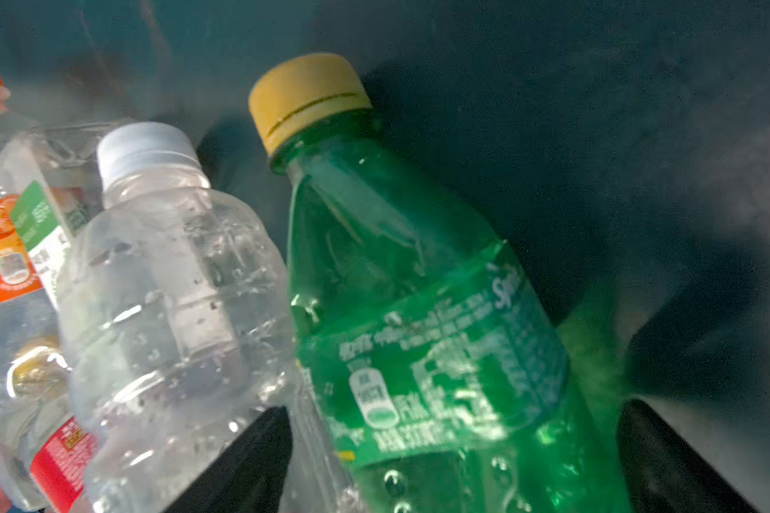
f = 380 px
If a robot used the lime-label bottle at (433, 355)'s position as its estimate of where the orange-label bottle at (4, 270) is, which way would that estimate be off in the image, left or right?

right

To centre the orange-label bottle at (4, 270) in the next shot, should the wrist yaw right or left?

left

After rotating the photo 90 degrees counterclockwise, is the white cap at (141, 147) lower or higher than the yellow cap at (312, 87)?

lower

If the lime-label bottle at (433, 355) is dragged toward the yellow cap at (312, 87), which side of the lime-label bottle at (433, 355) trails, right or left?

right

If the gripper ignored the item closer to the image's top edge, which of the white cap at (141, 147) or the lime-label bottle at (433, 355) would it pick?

the lime-label bottle

